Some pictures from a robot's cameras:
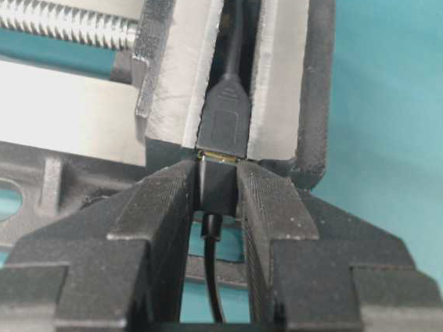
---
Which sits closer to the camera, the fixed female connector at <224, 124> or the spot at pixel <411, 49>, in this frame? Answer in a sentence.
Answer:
The fixed female connector at <224, 124> sits closer.
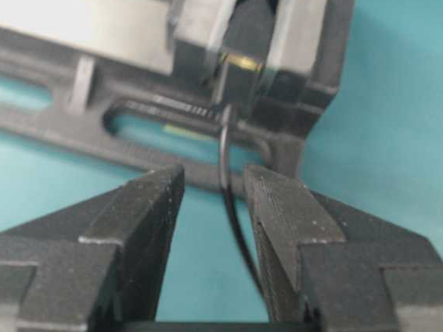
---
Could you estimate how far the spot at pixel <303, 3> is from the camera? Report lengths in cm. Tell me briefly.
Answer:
About 20.4 centimeters.
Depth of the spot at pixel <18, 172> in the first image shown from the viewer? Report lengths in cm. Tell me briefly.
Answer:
20.4 centimeters, roughly.
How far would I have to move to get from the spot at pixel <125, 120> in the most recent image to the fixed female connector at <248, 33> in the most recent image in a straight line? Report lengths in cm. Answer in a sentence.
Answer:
I'd say 7.1 centimeters.
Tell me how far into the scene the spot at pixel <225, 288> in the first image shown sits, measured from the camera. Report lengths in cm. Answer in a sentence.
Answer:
I'd estimate 21.0 centimeters.
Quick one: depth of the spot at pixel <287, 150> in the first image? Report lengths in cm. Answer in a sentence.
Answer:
The spot at pixel <287, 150> in the first image sits about 17.7 centimeters away.
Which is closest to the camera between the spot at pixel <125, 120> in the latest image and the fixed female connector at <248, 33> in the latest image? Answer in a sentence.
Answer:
Pretty sure it's the fixed female connector at <248, 33> in the latest image.
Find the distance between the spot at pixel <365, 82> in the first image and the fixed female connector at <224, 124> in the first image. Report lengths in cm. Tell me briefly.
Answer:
Somewhere around 12.2 centimeters.
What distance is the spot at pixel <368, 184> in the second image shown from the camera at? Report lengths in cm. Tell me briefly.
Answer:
Around 23.7 centimeters.
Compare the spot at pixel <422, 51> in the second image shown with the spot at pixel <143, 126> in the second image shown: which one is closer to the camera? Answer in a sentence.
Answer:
The spot at pixel <143, 126> in the second image shown is closer.
